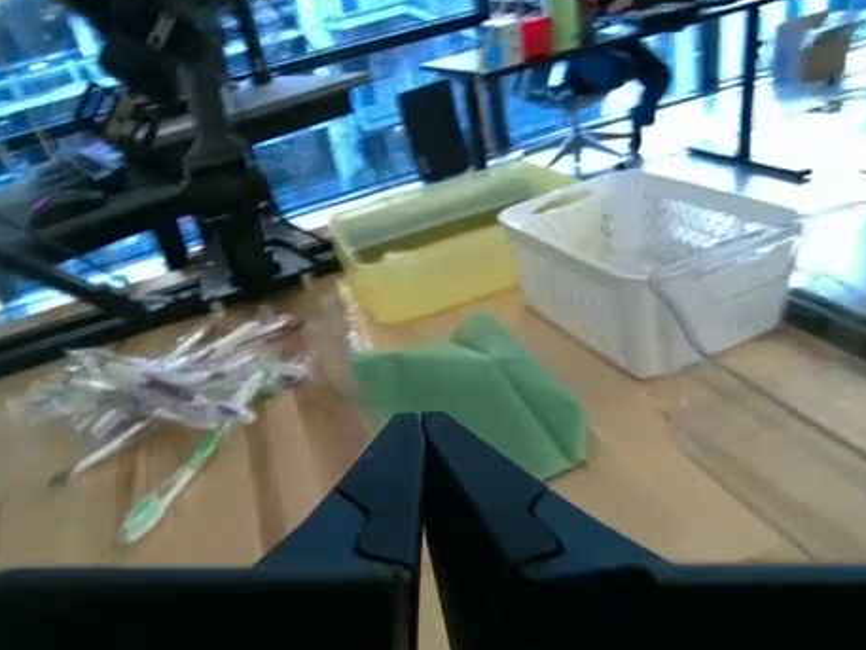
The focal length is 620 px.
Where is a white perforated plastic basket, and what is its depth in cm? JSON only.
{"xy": [630, 230], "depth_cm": 57.4}
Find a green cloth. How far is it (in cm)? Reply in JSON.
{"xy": [474, 378], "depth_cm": 43.1}
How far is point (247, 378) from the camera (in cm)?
50.5
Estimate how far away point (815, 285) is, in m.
0.435
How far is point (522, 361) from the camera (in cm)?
43.1
